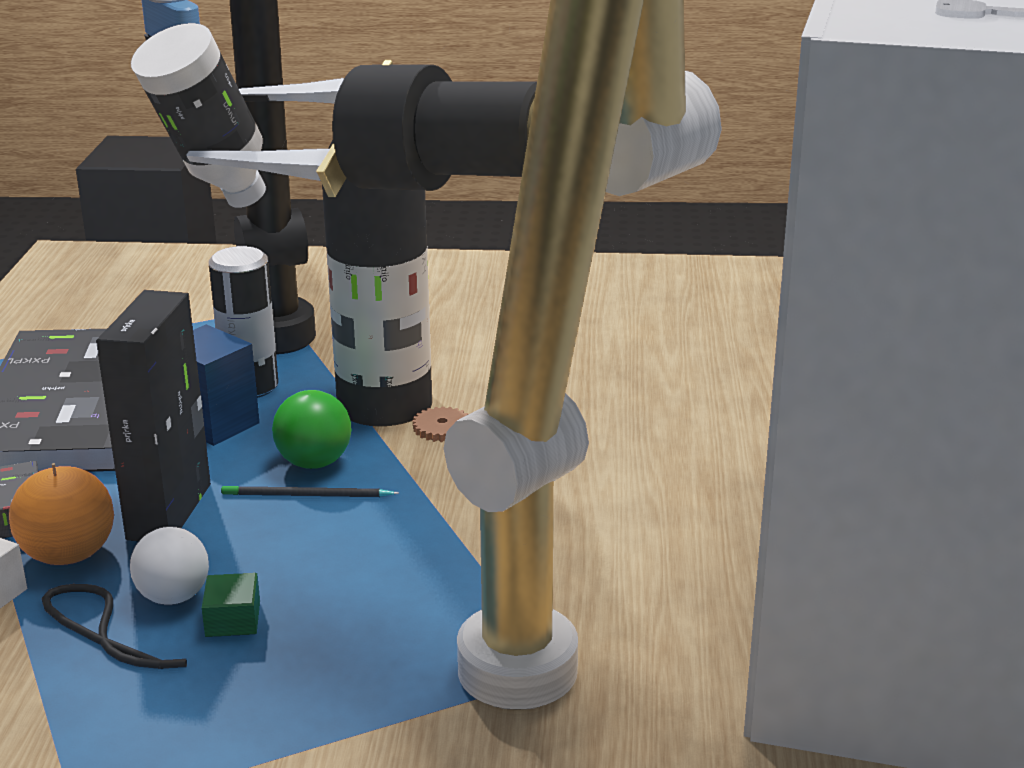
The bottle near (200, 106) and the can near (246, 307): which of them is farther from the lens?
The can, by depth.
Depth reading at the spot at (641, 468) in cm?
It's 130 cm away.
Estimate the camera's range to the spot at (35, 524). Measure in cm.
Maybe 114 cm.
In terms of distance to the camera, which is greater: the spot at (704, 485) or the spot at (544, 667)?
Farther: the spot at (704, 485)
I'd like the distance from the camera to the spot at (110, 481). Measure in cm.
129 cm, roughly.
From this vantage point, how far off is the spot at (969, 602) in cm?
Somewhere near 91 cm.
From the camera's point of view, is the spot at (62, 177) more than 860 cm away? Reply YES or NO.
NO.
